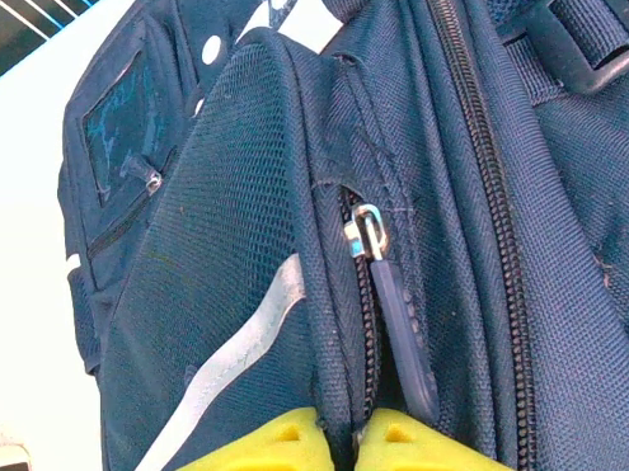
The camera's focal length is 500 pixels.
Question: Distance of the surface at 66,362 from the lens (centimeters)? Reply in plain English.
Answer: I'd estimate 38.9 centimetres.

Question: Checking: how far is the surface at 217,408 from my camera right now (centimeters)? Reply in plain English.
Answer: Maybe 12.0 centimetres.

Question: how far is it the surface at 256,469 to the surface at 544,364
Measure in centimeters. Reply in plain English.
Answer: I get 5.9 centimetres.

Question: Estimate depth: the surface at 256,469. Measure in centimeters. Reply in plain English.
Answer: That's 6.9 centimetres.

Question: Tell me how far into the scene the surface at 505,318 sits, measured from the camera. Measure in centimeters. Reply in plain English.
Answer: It's about 9.5 centimetres away.

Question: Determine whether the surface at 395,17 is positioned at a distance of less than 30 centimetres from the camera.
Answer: yep

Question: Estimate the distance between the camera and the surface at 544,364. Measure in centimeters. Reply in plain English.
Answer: Around 9.3 centimetres.

